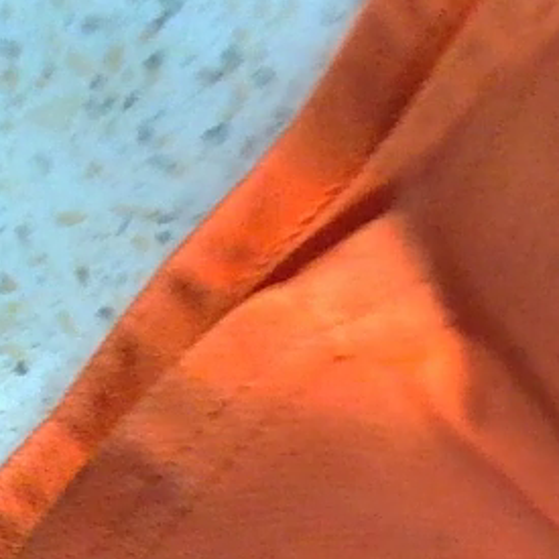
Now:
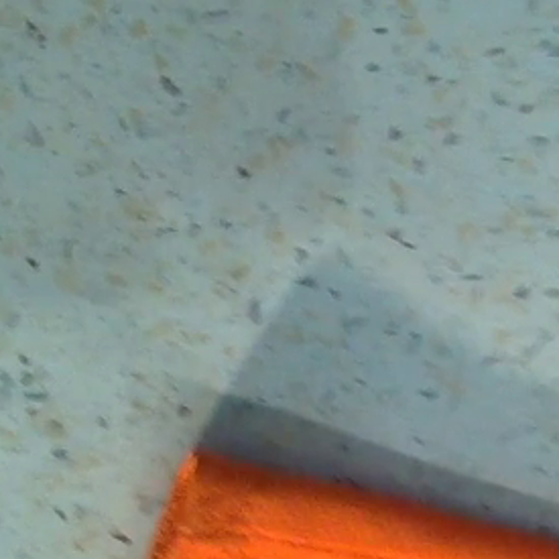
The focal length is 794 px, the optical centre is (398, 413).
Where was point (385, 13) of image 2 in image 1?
out of view
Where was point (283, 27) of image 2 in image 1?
out of view
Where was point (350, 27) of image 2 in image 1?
out of view
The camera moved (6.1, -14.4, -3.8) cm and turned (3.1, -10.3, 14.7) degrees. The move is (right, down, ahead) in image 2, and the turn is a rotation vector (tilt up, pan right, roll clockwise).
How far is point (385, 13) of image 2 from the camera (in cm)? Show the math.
Same point in image 1: out of view, so can't triangulate
Depth by eye ≈ 13.3 cm
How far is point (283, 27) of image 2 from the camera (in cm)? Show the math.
Same point in image 1: out of view, so can't triangulate
Depth by eye ≈ 12.9 cm
